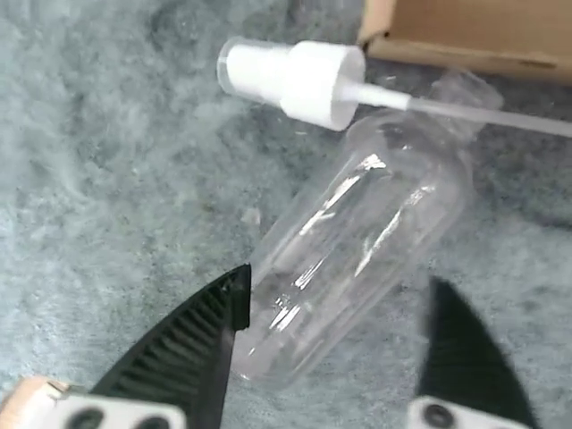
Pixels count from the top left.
<question>I'd like the distance from the camera to point (246, 253). Reply in plain English.</question>
<answer>Roughly 6.5 inches.</answer>
<question>For this image, determine the depth of the cardboard box @ (465, 37). Reply in plain English.</question>
<answer>That's 5.3 inches.</answer>
<question>What is the depth value of point (161, 54)? Reply in plain English.</question>
<answer>I'd estimate 5.8 inches.</answer>
<question>In terms of distance to the camera, which is greater: point (27, 326) or point (170, 127)? Reply in plain English.</question>
<answer>The more distant is point (27, 326).</answer>
